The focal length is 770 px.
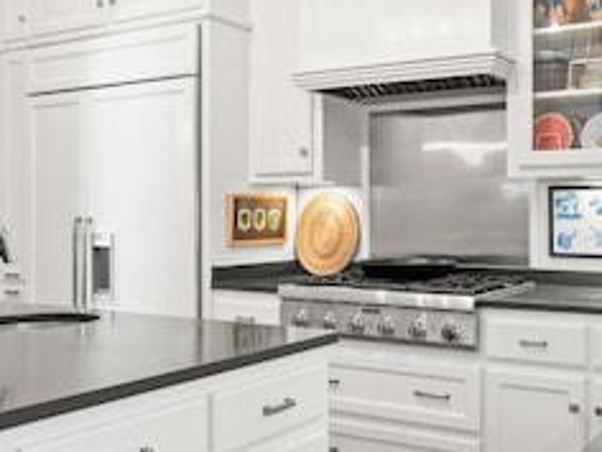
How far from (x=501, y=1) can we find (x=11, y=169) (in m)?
2.72

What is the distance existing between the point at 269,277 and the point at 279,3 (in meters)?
1.28

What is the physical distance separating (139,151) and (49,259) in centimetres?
81

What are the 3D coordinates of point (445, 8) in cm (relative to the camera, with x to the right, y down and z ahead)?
(57, -85, 295)

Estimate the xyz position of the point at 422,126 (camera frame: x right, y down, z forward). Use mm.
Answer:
(577, -465, 3547)

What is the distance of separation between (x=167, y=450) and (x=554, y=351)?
1.51 m

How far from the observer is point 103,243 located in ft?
12.7

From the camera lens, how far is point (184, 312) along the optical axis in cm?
355

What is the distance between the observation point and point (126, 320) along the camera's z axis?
2.35 metres

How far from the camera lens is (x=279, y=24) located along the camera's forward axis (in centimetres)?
365

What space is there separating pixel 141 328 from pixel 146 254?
158cm

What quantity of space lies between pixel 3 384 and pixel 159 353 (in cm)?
35

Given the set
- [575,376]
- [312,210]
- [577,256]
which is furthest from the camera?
[312,210]

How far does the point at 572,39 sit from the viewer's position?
9.44 feet

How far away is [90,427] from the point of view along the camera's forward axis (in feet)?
4.84

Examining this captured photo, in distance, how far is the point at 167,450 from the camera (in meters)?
1.61

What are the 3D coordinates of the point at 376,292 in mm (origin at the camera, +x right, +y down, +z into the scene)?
(304, 258, 2977)

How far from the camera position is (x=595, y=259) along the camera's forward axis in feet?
9.92

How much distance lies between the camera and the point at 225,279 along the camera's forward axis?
11.6 ft

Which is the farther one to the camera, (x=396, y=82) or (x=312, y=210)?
(x=312, y=210)

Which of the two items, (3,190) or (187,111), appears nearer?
(187,111)

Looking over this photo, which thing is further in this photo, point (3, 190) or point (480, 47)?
point (3, 190)

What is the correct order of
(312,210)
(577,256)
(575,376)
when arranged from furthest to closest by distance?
1. (312,210)
2. (577,256)
3. (575,376)
